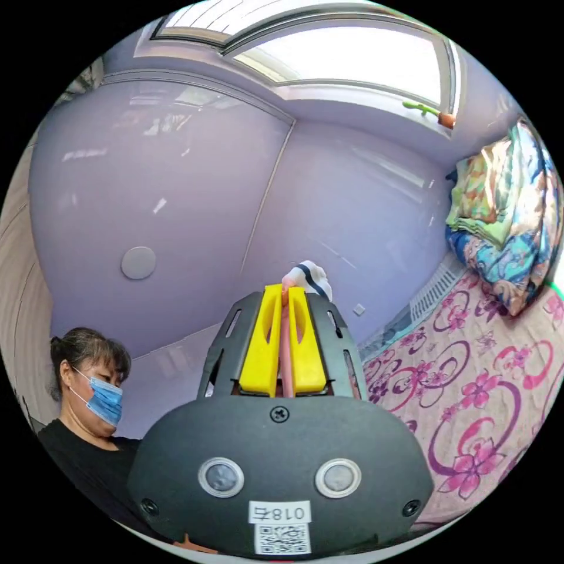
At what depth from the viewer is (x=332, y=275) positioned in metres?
1.997

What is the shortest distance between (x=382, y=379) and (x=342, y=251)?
1.431 meters

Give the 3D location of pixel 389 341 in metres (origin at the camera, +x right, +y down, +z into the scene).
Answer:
(0.885, 0.434, 1.147)

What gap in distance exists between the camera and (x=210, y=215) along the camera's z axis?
76.07 inches

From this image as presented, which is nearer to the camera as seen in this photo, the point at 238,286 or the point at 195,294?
the point at 195,294

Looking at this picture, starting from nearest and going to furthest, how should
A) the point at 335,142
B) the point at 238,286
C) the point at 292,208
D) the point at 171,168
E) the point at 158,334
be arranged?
the point at 171,168
the point at 335,142
the point at 292,208
the point at 158,334
the point at 238,286

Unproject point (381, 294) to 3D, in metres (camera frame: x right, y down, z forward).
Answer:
(1.108, 0.069, 1.644)

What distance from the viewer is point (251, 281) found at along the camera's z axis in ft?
10.316

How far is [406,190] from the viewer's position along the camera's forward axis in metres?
1.178

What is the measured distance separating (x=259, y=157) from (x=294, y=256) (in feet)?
4.778

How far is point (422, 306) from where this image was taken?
1.051 metres

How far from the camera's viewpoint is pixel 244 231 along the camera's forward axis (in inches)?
102.96

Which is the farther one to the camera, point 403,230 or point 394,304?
point 394,304

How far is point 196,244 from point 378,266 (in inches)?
90.05

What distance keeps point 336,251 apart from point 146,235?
2.202m

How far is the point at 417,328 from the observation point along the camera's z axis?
2.894 feet

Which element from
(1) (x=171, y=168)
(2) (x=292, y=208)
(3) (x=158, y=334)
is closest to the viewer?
(1) (x=171, y=168)

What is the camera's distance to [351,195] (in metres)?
1.570

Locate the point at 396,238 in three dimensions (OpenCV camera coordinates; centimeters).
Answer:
(115.6, -50.3, 139.4)

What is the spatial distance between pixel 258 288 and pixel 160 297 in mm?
1601

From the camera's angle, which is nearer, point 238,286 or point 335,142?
point 335,142

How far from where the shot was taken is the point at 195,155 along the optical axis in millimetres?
1256

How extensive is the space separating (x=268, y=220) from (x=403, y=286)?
205.4 cm
